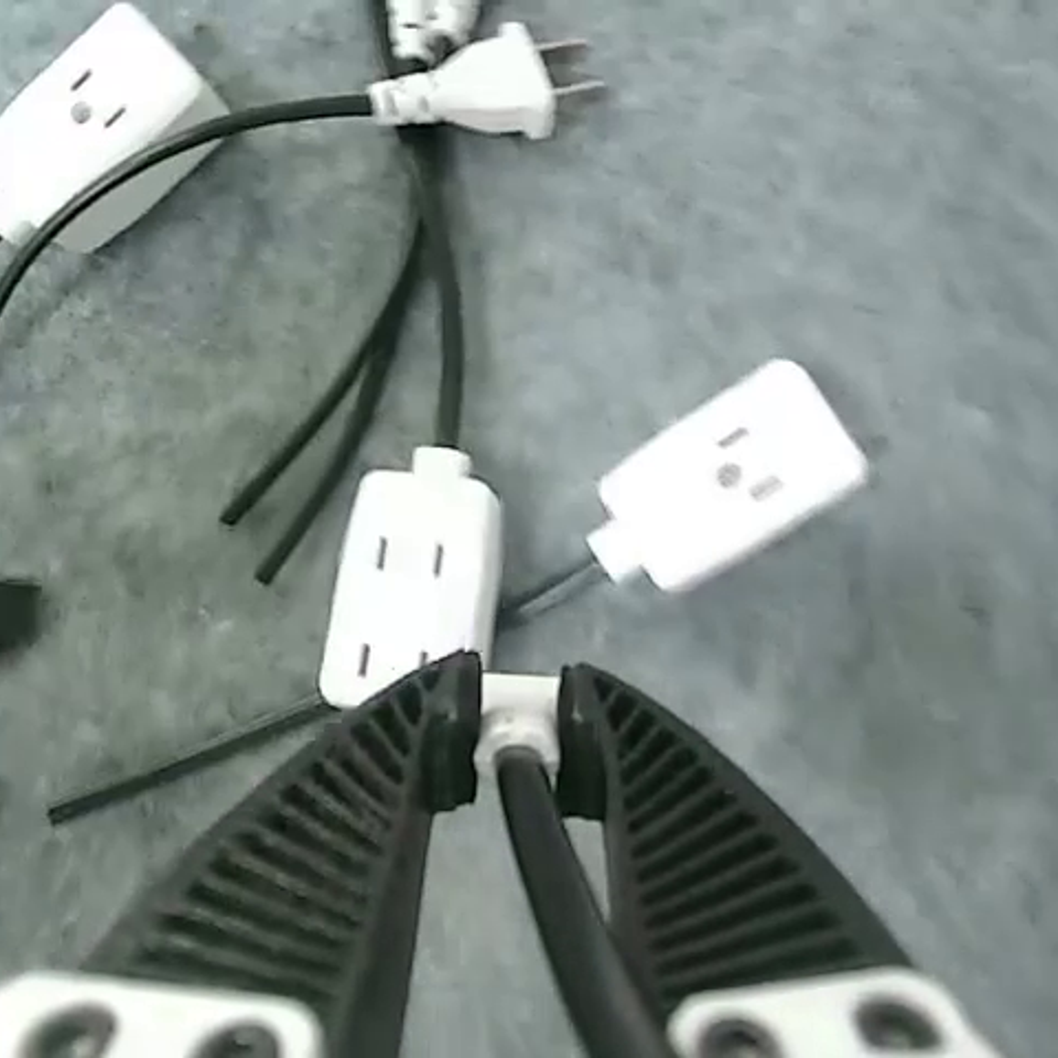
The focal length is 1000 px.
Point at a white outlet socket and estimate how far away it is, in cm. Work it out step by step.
Pixel: (413, 580)
Edges: (339, 568), (498, 595)
Span in the image = sqrt((498 - 339)^2 + (595 - 568)^2) = 161 px
Actual span: about 3.3 cm
Distance from the camera = focal length * actual span / span in the image = 1000 * 3.3 / 161 = 20.5 cm
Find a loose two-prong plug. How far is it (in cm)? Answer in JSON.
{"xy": [497, 89], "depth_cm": 23.2}
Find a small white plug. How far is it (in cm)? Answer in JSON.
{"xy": [505, 717], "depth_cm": 12.7}
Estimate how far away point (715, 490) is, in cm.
21.0
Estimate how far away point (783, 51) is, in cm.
24.7
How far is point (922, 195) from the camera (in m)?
0.24
